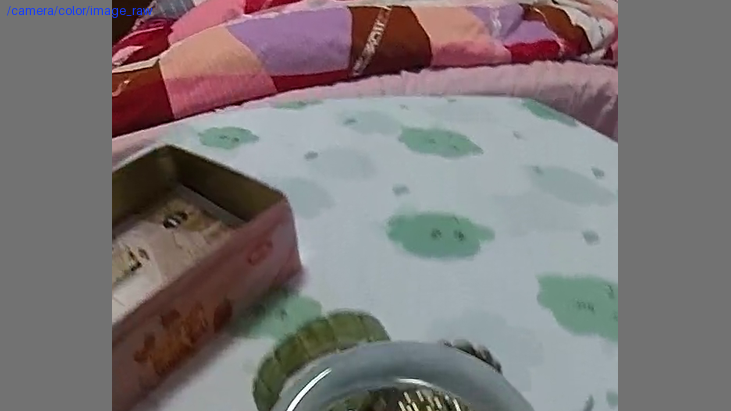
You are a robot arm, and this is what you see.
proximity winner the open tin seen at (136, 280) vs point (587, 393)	point (587, 393)
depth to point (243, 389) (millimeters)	209
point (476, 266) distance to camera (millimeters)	267
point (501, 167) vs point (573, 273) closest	point (573, 273)
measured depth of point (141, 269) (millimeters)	287
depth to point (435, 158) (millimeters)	370
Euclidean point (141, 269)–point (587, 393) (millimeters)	271
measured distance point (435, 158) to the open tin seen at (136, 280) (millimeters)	233
